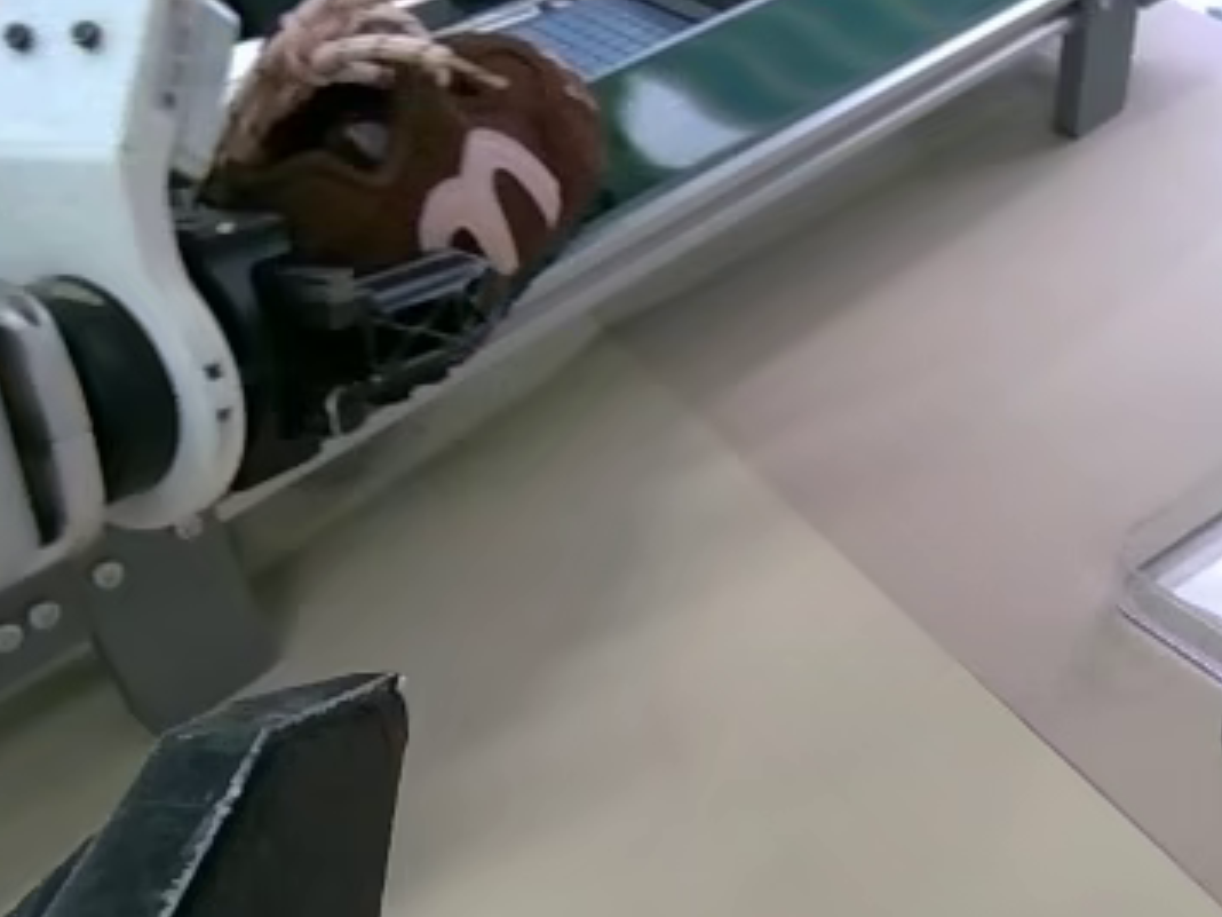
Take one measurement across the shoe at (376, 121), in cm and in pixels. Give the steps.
Physical size ~ 8.7 cm
Opposite edges: (276, 38), (545, 263)
Size in the image = sqrt((545 - 276)**2 + (263 - 38)**2) = 351 px
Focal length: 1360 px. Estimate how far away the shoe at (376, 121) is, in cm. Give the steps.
Distance from the camera = focal length * physical size / size in the image = 1360 * 8.7 / 351 = 33.7 cm
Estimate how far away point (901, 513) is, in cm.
42.7
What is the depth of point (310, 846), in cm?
7.9
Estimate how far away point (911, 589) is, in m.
0.401
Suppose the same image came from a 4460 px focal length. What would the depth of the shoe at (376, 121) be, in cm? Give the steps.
Distance from the camera = focal length * physical size / size in the image = 4460 * 8.7 / 351 = 110.5 cm
